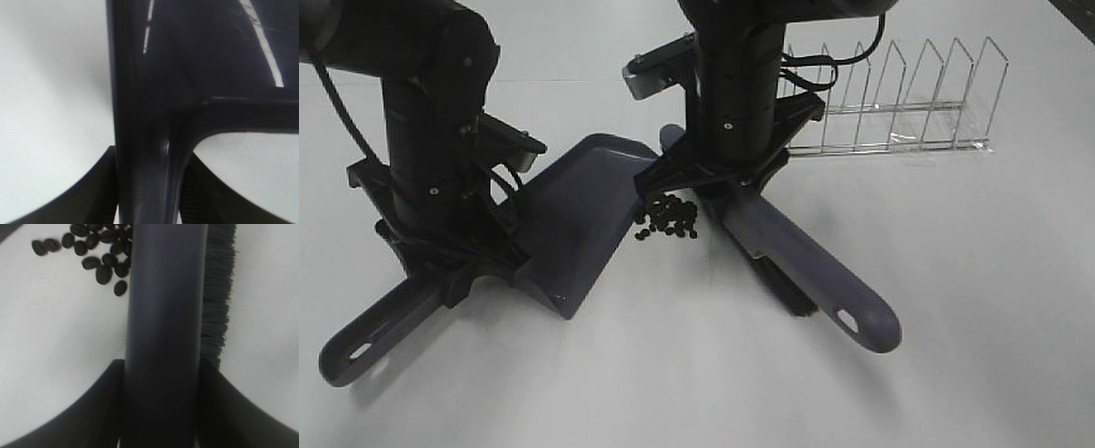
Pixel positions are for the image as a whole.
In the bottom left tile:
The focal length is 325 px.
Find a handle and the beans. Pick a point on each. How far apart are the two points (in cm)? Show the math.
Handle: pixel (164, 323), depth ~ 10.7 cm
Beans: pixel (90, 237), depth ~ 16.8 cm
Gap across the image ~ 5.7 cm
Depth gap = 16.8 - 10.7 = 6.1 cm
Straight-line distance = sqrt(gap across the image**2 + depth gap**2) = sqrt(5.7**2 + 6.1**2) = 8.3 cm
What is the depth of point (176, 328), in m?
0.11
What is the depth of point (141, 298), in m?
0.11
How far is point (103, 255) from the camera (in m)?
0.17
